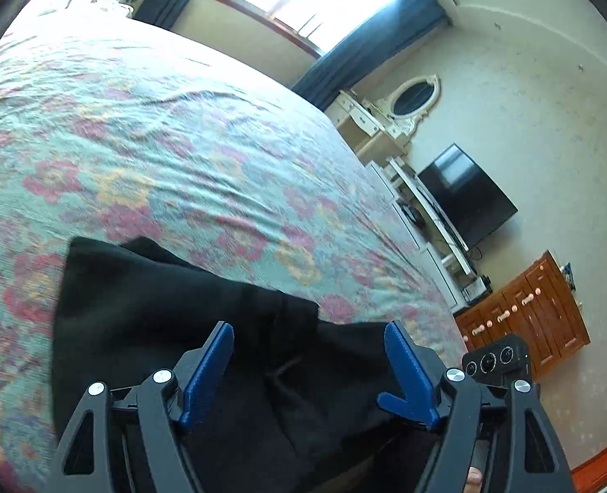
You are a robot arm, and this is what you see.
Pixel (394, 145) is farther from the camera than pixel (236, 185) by 1.92 meters.
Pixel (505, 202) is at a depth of 1.33 meters.
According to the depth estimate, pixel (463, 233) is 1.56 meters from the camera.
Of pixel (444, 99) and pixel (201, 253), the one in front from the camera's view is pixel (201, 253).
